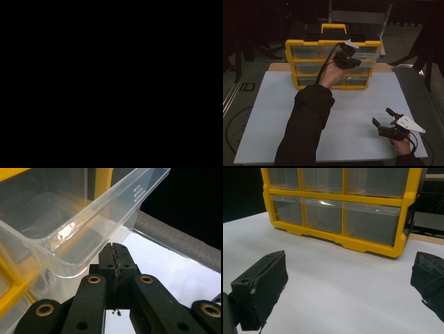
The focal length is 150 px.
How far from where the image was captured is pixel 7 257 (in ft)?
0.285

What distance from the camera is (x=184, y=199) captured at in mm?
1094

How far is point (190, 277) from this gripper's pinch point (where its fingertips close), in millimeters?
365

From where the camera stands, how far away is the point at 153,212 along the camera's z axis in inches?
51.94

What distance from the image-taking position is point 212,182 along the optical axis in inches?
37.19

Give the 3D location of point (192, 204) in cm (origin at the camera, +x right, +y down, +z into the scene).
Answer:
(57.2, -32.0, 109.4)

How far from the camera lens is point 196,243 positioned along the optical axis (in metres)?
1.310

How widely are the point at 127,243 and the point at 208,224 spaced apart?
963mm

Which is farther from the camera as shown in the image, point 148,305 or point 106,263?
point 106,263

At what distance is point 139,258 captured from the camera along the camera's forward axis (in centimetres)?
42.2

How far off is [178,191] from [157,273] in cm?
89.2

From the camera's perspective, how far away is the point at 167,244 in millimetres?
1282

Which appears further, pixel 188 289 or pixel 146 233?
pixel 146 233

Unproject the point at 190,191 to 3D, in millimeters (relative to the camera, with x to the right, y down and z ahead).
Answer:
(526, -392, 1039)

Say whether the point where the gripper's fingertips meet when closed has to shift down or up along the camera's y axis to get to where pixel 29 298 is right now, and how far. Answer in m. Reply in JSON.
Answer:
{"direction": "down", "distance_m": 0.033}

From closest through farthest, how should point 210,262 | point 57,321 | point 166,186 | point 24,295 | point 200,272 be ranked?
1. point 57,321
2. point 24,295
3. point 200,272
4. point 166,186
5. point 210,262

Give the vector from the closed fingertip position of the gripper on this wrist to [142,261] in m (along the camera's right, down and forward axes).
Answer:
(0.087, 0.022, 0.303)

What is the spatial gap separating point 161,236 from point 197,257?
314 mm

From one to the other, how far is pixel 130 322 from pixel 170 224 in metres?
1.169

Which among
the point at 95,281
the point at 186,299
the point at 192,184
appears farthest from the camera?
the point at 192,184

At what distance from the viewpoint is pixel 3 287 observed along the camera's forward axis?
106mm

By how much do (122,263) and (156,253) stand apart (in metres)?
0.375

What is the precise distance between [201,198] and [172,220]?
27.7 cm

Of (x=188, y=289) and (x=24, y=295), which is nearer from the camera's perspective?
(x=24, y=295)

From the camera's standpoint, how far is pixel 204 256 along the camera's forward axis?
1.251 meters

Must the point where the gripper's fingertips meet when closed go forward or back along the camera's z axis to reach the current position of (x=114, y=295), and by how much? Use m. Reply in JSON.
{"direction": "back", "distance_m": 0.030}

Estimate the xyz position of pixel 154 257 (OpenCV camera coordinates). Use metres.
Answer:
(0.121, 0.018, 0.431)
